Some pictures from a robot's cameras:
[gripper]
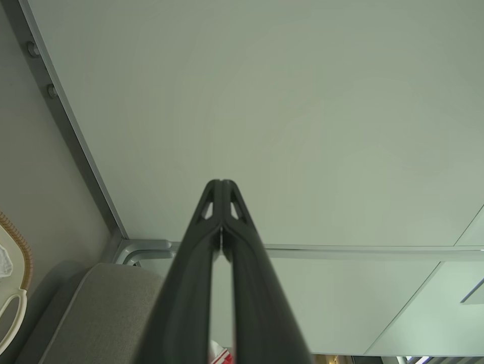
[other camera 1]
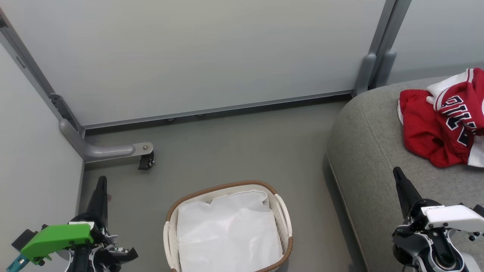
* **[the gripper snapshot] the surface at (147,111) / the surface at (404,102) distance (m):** 0.56
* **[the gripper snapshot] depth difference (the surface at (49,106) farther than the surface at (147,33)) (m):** 0.11
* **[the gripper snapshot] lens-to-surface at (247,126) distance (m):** 0.59
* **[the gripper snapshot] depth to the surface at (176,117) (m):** 0.57
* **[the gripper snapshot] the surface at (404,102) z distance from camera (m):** 0.54
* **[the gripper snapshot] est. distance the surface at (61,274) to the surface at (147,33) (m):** 0.65
